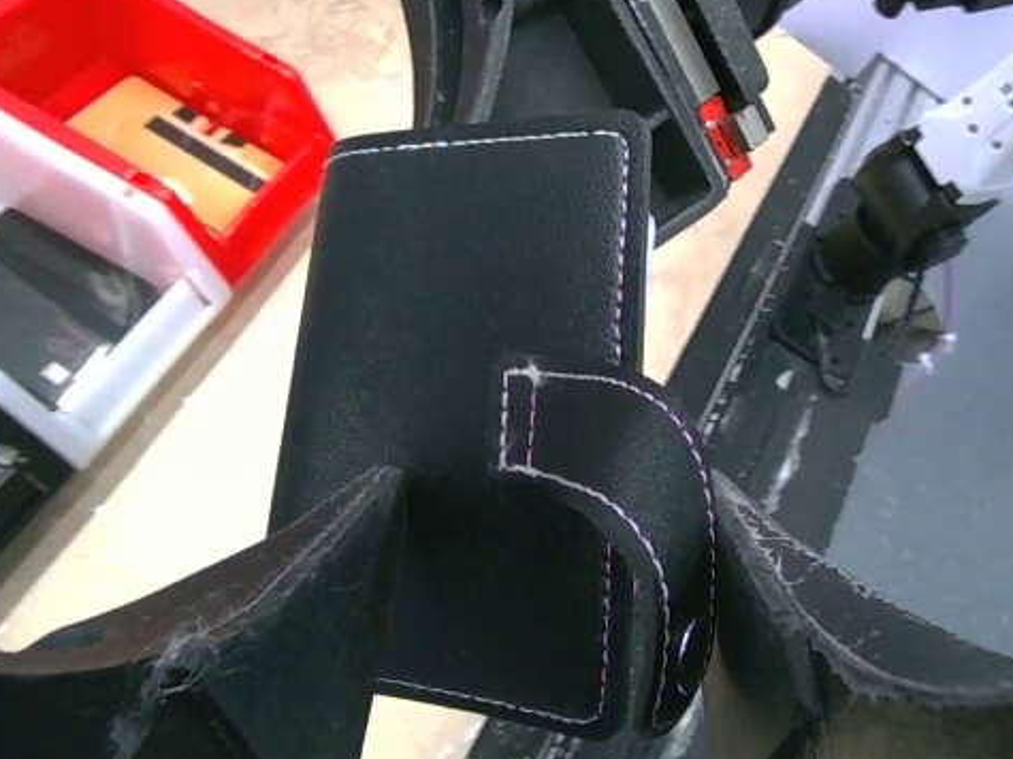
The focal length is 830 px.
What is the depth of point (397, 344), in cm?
15.4
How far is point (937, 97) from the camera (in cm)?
85.6
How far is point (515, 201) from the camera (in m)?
0.152
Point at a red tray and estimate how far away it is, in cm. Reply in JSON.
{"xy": [79, 28], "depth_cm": 48.7}
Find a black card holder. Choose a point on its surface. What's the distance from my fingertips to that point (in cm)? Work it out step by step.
Where the fingertips would meet: at (549, 490), depth ≈ 14.8 cm
Black card holder: at (468, 354), depth ≈ 14.8 cm
Forward = object depth - fingertip depth = 14.8 - 14.8 = 0.0 cm
Right of the fingertips ≈ -1.4 cm
Down from the fingertips ≈ -2.4 cm
Straight-line distance = sqrt(forward^2 + right^2 + down^2) = sqrt(0.0^2 + (-1.4)^2 + (-2.4)^2) = 2.8 cm
